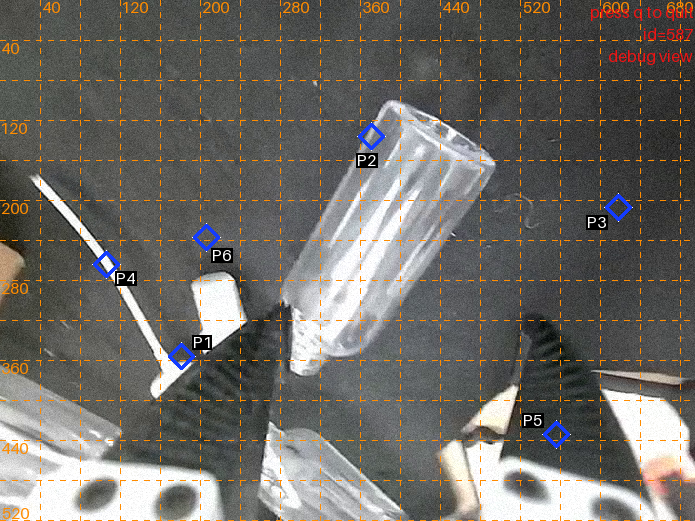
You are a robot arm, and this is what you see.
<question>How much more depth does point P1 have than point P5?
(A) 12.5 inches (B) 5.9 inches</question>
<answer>B</answer>
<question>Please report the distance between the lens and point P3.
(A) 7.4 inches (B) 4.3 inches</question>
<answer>A</answer>
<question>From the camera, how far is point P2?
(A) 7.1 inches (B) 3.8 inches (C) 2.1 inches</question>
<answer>A</answer>
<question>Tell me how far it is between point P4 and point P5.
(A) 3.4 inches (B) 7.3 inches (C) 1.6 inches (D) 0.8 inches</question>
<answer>B</answer>
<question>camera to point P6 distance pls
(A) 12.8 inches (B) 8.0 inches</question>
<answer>B</answer>
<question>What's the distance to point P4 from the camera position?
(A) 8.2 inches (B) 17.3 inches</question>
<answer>A</answer>
